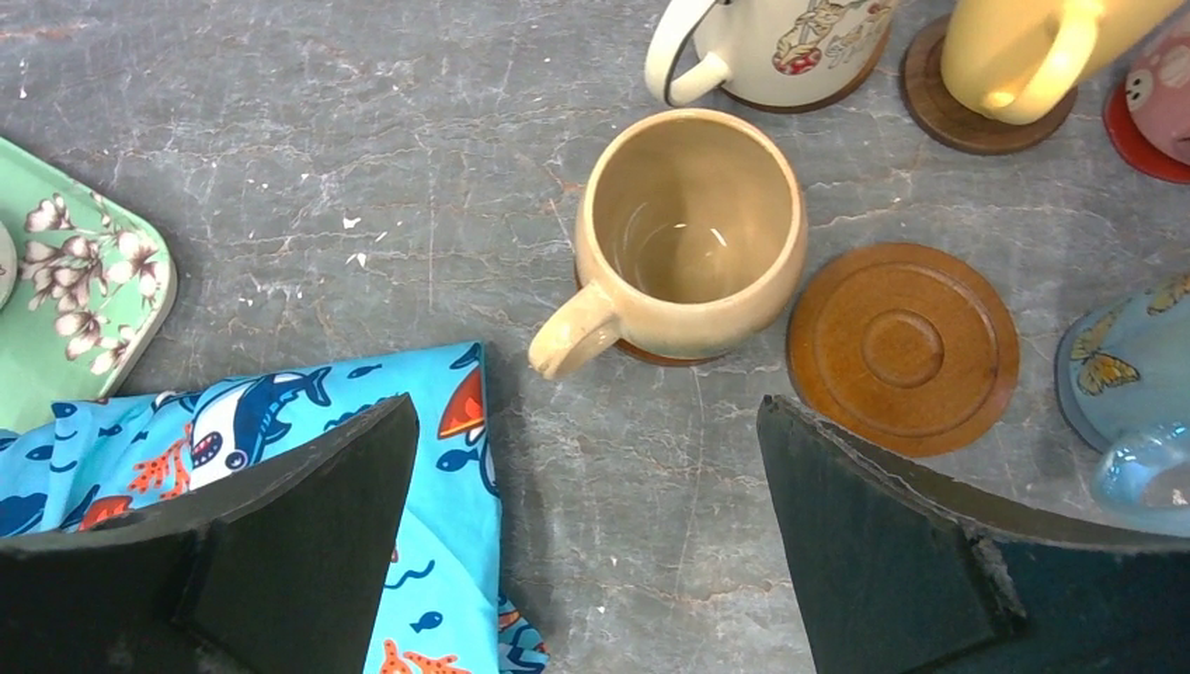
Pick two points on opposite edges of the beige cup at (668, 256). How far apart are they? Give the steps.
Real size ≈ 8.9 cm
Endpoints: (577, 225), (789, 299)
Size in pixels = √((789 − 577)² + (299 − 225)²) = 225 px
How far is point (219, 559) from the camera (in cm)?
7.2
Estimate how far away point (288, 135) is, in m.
0.379
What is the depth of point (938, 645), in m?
0.073
